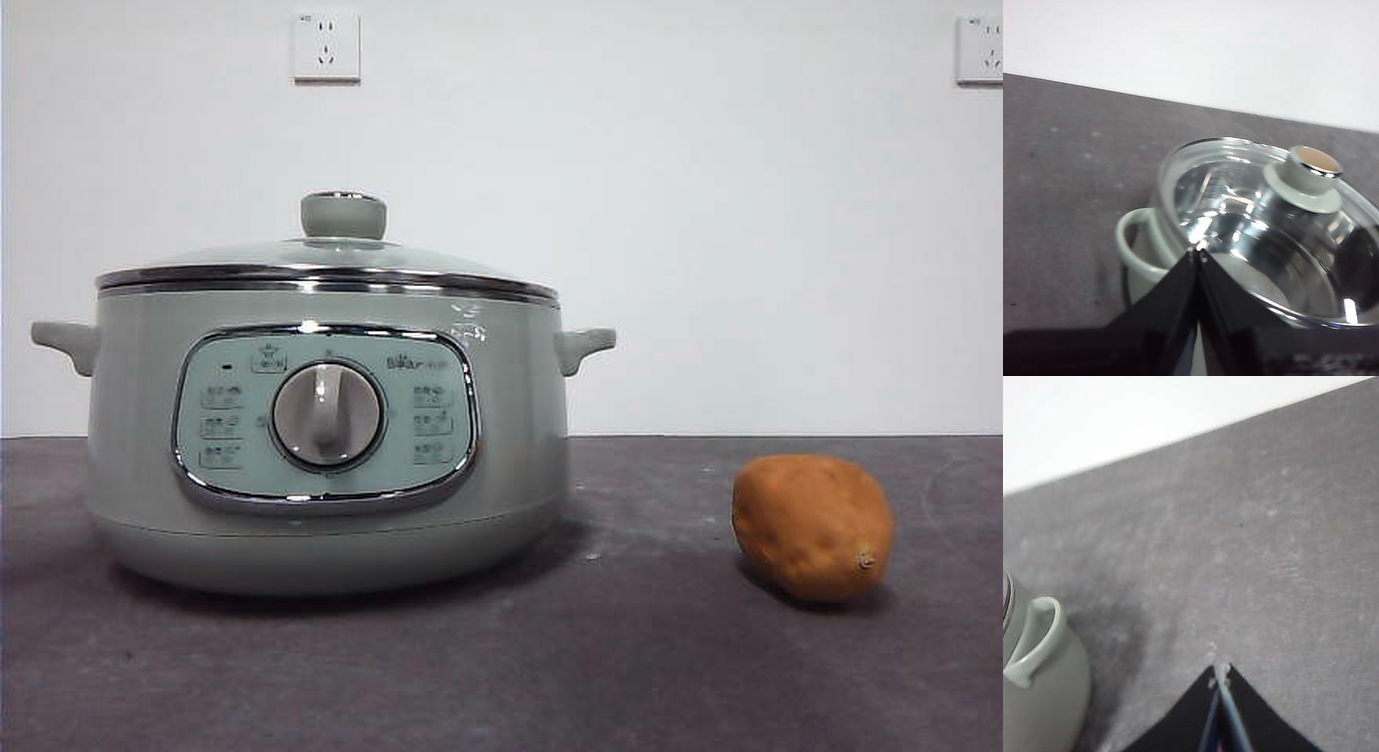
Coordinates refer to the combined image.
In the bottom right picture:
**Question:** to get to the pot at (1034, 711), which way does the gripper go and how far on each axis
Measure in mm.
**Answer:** Left: 139 mm, then down: 135 mm, then forward: 167 mm

